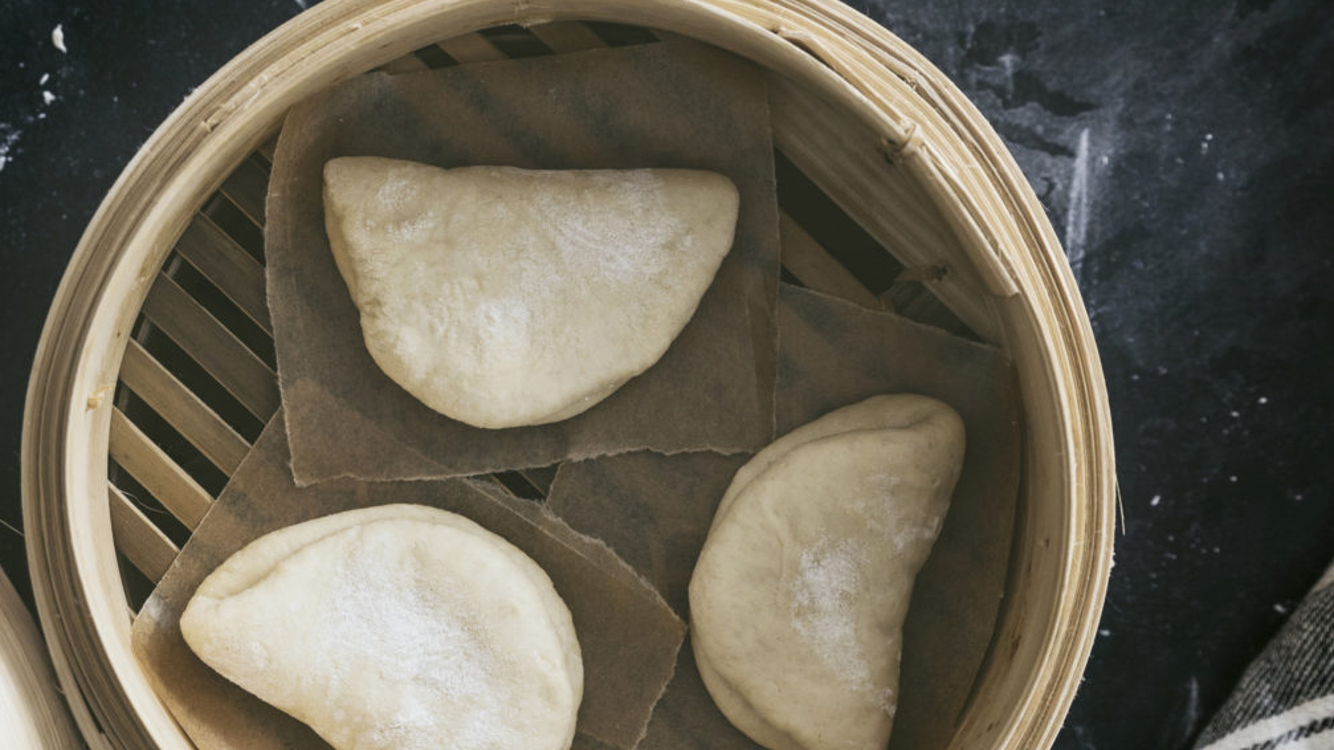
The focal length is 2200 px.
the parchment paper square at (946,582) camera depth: 17.6 inches.
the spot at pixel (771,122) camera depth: 17.6 inches.
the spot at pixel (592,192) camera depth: 17.4 inches.
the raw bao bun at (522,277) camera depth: 17.4 inches.
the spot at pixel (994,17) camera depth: 19.2 inches.
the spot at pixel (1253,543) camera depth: 19.3 inches.
